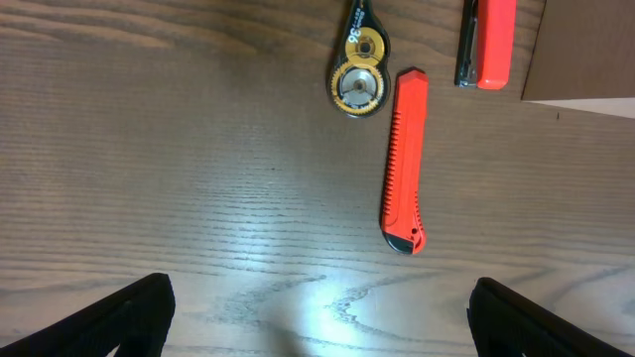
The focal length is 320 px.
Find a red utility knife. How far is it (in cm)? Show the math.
Location: (405, 178)
Endpoints: (402, 252), (406, 70)
Size in the image = √((406 − 402)² + (252 − 70)²) = 182 px
Real size ≈ 14.7 cm
Depth = focal length × real size / size in the image = 320 × 14.7 / 182 = 25.8 cm
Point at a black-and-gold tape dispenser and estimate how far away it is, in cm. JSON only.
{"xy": [358, 83], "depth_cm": 24.1}
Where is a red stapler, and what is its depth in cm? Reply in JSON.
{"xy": [489, 46], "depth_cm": 21.7}
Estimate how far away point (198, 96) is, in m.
0.242
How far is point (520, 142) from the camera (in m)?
0.278
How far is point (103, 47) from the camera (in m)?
0.228
